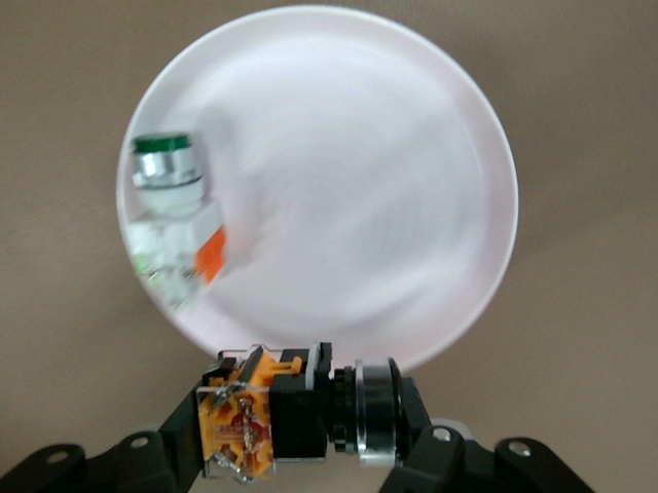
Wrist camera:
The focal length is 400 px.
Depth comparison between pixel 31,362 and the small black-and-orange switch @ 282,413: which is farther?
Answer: pixel 31,362
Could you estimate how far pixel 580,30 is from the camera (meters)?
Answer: 0.161 m
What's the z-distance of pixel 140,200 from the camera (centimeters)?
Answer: 18.0 cm
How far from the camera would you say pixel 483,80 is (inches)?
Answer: 6.8 in
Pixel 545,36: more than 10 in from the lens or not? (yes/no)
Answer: no
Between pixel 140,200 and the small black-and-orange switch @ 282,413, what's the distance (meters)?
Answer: 0.117 m
